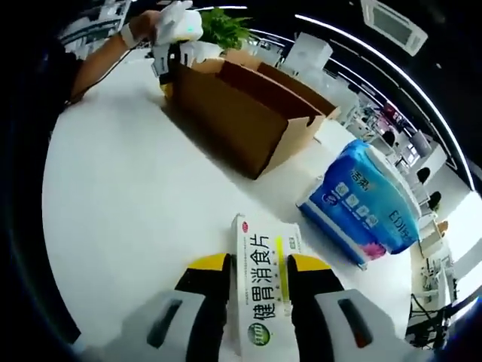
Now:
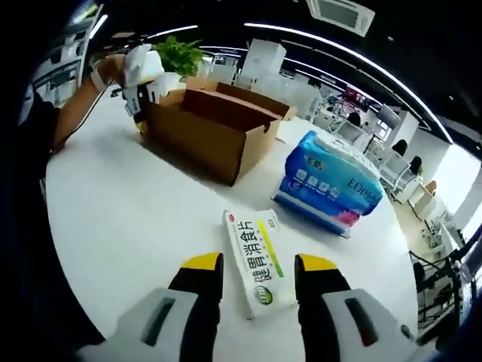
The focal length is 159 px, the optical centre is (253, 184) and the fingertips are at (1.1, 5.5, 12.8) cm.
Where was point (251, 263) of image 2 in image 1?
[256, 294]
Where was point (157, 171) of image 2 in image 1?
[174, 145]
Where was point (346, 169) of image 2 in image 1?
[392, 197]
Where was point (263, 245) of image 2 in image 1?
[276, 272]
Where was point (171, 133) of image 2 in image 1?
[198, 103]
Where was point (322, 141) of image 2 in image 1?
[376, 157]
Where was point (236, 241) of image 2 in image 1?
[244, 261]
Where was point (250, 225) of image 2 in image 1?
[265, 242]
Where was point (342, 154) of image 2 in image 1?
[393, 179]
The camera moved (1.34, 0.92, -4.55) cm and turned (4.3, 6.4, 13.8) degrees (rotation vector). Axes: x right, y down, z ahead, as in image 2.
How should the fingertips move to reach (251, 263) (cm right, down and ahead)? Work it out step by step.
Match in image 1: (256, 294)
Lens distortion: too large to triangulate
Estimated depth ≈ 13.4 cm
Right of the camera ≈ -0.1 cm
Down from the camera ≈ 7.3 cm
Offset = (right, down, depth) - fingertips = (-0.1, 7.3, 13.4) - (1.1, 5.5, 12.8) = (-1.2, 1.8, 0.6) cm
Between the fingers? no
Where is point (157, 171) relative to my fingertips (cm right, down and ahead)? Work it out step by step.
Match in image 1: (174, 145)
Lens distortion: too large to triangulate
Estimated depth ≈ 22.8 cm
Right of the camera ≈ -16.0 cm
Down from the camera ≈ -2.1 cm
Offset = (right, down, depth) - fingertips = (-16.0, -2.1, 22.8) - (1.1, 5.5, 12.8) = (-17.1, -7.6, 10.0) cm
Between the fingers? no
